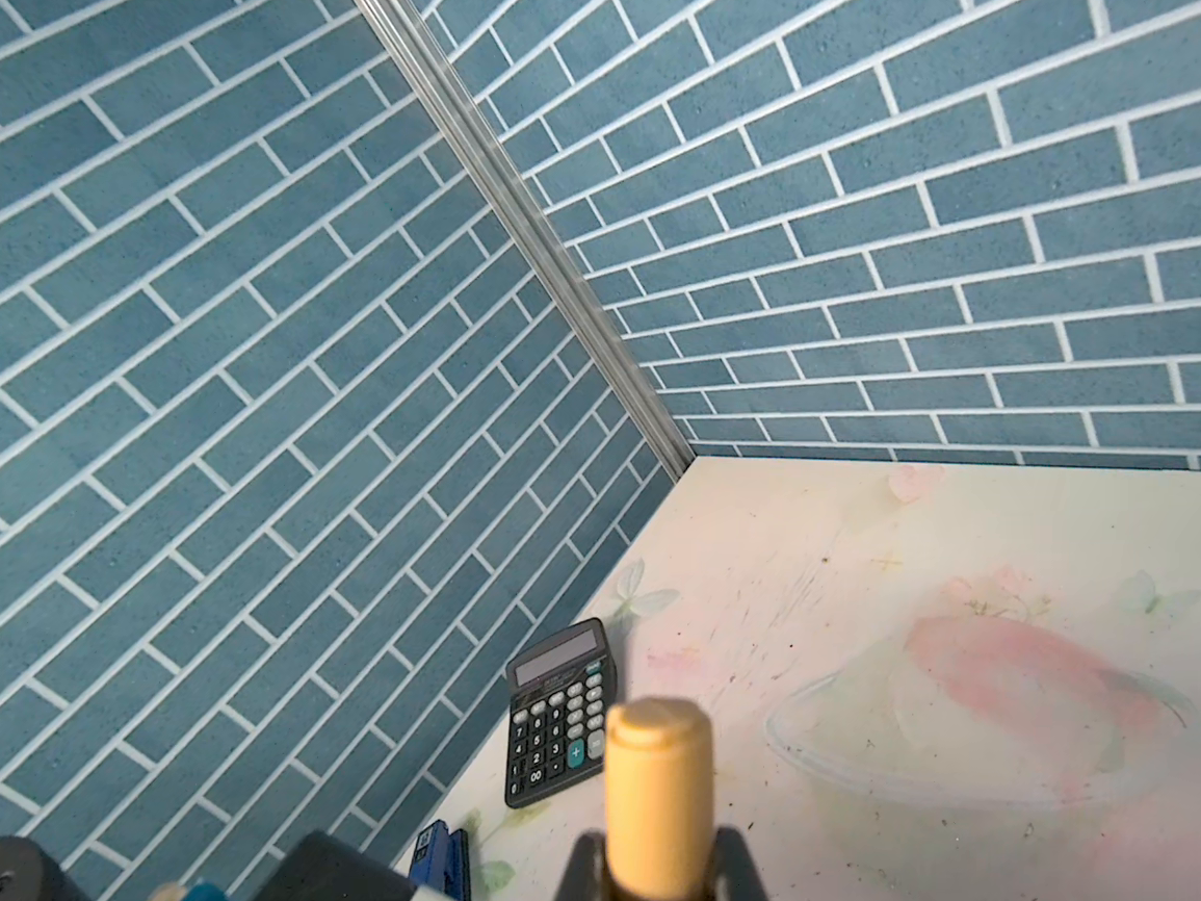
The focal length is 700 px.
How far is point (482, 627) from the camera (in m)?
0.786
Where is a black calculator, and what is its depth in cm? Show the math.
Position in the image: (562, 676)
Opposite edges: (560, 789), (562, 630)
Span in the image = √((562 − 560)² + (789 − 630)²) = 159 px
Physical span ≈ 14.7 cm
Distance from the camera = focal length × physical span / span in the image = 700 × 14.7 / 159 = 64.7 cm
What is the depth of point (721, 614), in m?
0.674
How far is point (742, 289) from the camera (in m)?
0.680
